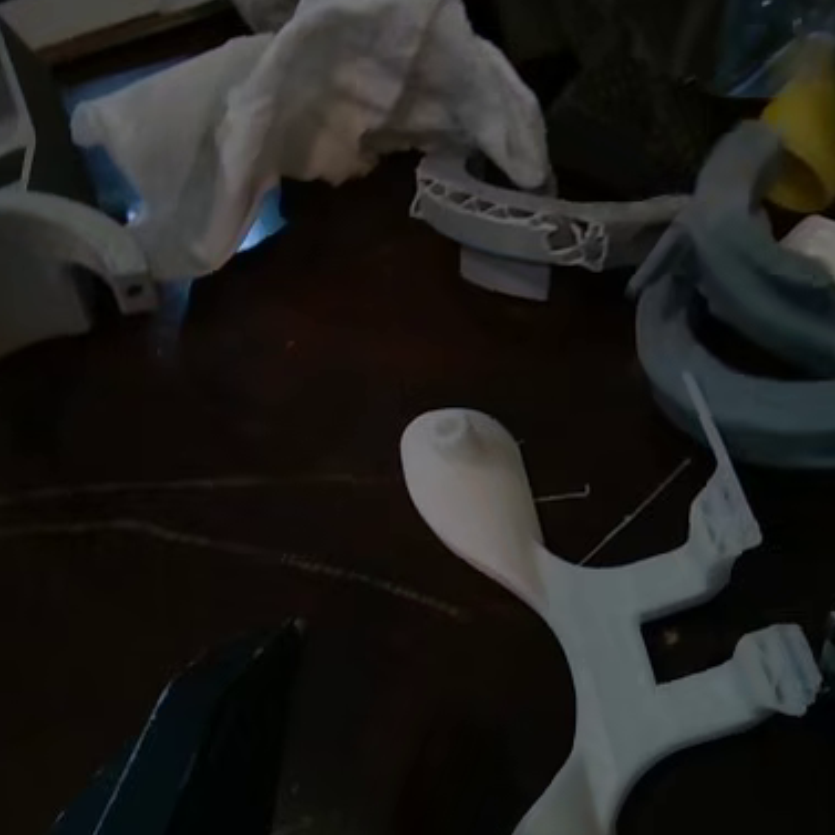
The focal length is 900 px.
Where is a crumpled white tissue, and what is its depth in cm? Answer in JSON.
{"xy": [339, 83], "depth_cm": 19.1}
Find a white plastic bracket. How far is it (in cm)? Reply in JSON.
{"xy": [572, 658], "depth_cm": 12.2}
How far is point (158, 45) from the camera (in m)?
0.296
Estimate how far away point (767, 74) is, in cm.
15.4
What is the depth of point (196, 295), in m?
0.210
